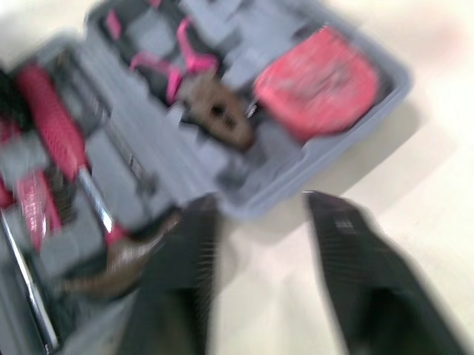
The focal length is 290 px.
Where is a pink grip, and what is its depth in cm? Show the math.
Pixel: (60, 133)
Edges: (37, 130), (67, 113)
Span in pixels = sqrt((67 - 37)**2 + (130 - 113)**2) = 34 px
True span ~ 2.3 cm
Depth = focal length * true span / span in pixels = 290 * 2.3 / 34 = 19.6 cm
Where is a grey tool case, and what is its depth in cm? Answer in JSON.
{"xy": [249, 32], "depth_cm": 18.3}
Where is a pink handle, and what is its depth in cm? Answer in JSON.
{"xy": [196, 62], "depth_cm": 17.7}
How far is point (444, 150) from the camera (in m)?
0.141
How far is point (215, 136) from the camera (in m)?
0.163
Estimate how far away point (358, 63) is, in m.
0.149
